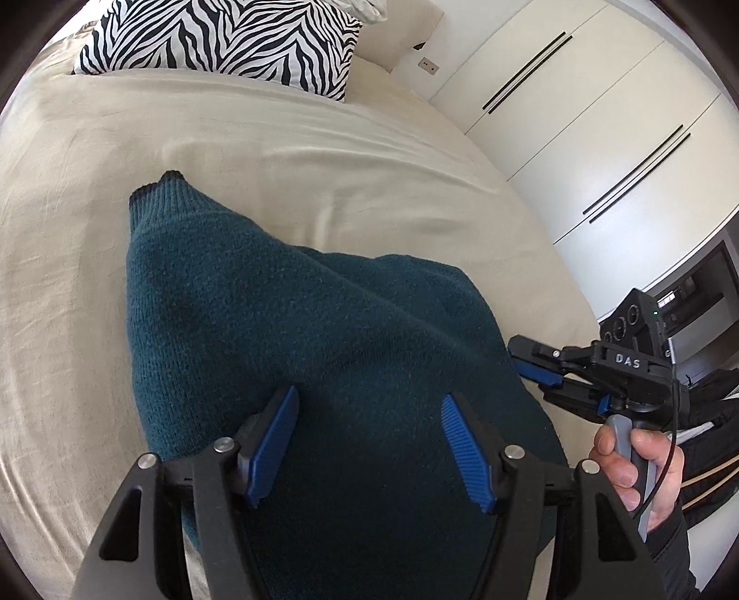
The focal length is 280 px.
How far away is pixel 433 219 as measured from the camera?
33.4 cm

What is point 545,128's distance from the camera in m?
1.183

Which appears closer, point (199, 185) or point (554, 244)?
point (199, 185)

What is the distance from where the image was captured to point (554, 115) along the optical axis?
3.622 ft

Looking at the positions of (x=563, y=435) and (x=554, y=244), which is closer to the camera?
(x=563, y=435)

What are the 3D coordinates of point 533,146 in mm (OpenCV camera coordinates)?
(1011, -1064, 1291)

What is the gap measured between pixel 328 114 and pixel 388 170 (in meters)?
0.157

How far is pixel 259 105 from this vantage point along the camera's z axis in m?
0.274

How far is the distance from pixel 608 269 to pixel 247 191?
172.7 centimetres

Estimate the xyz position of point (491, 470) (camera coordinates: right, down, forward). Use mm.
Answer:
(33, 42, 64)

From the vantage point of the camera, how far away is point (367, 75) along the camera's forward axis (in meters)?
0.779

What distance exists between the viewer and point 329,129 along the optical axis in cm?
32.5

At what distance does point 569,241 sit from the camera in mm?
1296

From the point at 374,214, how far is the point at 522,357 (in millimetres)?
192

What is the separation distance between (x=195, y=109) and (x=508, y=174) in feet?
5.956

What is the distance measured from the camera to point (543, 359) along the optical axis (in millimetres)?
211

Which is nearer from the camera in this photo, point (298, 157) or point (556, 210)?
point (298, 157)

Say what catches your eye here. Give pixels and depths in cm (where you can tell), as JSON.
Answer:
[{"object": "zebra-striped pillow", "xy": [230, 41]}, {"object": "beige bed", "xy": [276, 147], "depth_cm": 24.0}, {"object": "dark teal knit sweater", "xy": [295, 350]}]
